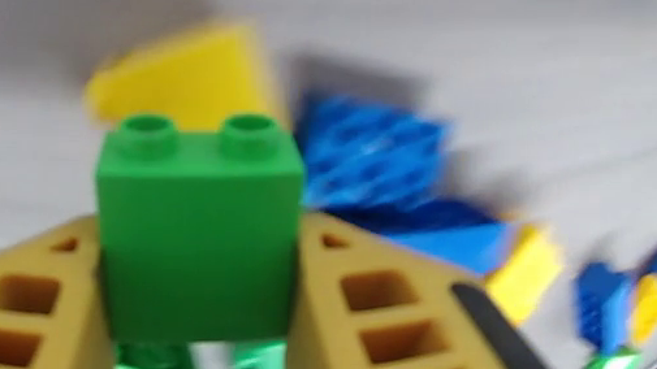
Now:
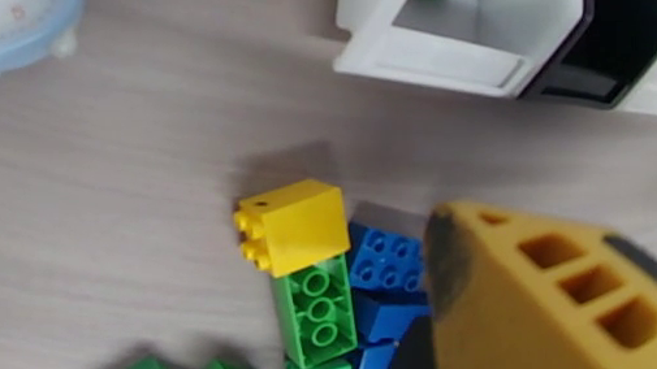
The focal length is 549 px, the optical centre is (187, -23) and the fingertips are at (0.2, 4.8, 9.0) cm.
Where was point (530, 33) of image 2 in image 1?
out of view
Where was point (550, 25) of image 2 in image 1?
out of view
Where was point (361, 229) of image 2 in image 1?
[315, 102]
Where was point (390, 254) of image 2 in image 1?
[377, 143]
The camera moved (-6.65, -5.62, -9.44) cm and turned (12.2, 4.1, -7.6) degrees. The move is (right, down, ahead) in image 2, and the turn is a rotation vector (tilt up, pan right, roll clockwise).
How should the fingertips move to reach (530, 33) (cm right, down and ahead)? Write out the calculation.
In image 1: out of view, so can't triangulate
Depth by eye ≈ 24.4 cm
Right of the camera ≈ 18.1 cm
Down from the camera ≈ 3.0 cm
From the fingertips = (right, down, depth) - fingertips = (18.1, 3.0, 24.4) - (0.2, 4.8, 9.0) = (17.9, -1.8, 15.4) cm
Would closing now pinch that exact spot? no
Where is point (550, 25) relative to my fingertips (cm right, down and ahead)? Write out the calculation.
In image 1: out of view, so can't triangulate
Depth by eye ≈ 23.0 cm
Right of the camera ≈ 18.6 cm
Down from the camera ≈ 2.5 cm
From the fingertips = (right, down, depth) - fingertips = (18.6, 2.5, 23.0) - (0.2, 4.8, 9.0) = (18.4, -2.3, 14.0) cm
Would closing now pinch that exact spot? no
